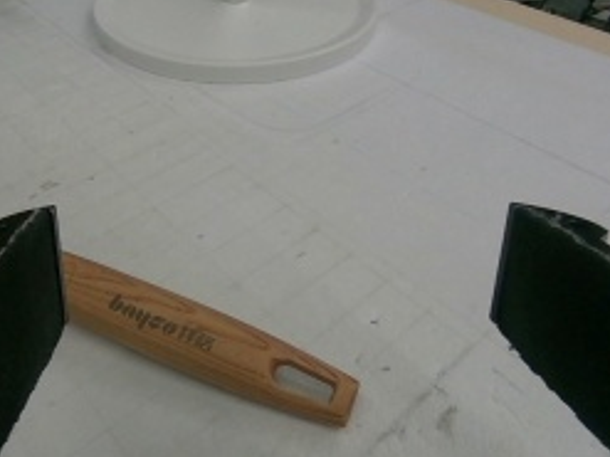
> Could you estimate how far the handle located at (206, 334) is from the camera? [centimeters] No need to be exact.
18 cm
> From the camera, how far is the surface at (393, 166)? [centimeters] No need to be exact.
28 cm
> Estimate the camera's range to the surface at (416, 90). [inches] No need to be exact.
13 in
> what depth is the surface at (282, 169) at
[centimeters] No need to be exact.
27 cm
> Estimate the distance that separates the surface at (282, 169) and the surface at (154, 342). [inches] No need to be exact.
5 in
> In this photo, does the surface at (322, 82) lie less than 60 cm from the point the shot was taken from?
yes
